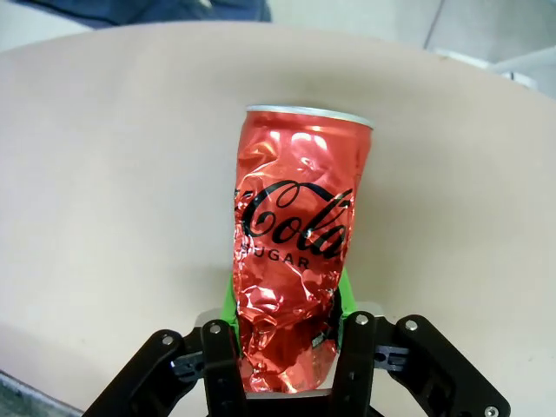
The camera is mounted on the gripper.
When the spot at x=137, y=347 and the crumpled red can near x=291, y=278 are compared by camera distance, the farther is the spot at x=137, y=347.
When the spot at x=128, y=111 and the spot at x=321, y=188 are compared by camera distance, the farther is the spot at x=128, y=111.
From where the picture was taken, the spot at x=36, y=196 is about 163 millimetres away.
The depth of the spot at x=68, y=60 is 142 millimetres.
